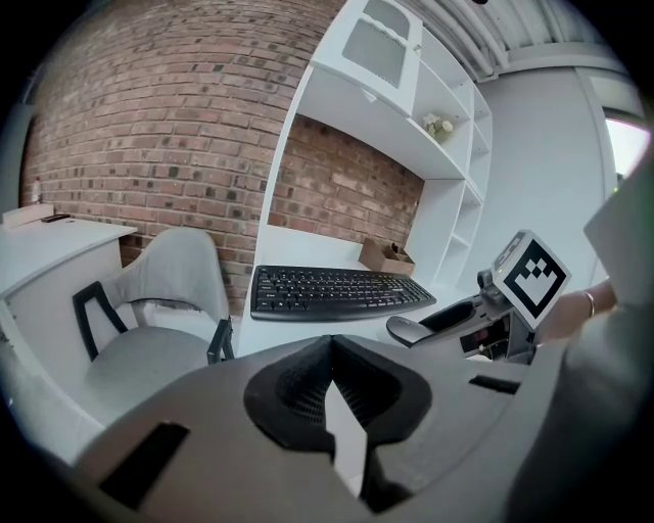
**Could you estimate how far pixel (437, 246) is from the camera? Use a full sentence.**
Looking through the camera, pixel (437, 246) is about 61.5 cm away.

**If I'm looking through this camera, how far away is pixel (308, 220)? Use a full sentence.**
Pixel (308, 220) sits 64.9 cm from the camera.

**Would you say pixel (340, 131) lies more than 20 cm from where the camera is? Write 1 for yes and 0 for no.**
1

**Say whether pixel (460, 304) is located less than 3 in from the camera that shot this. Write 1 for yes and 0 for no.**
0

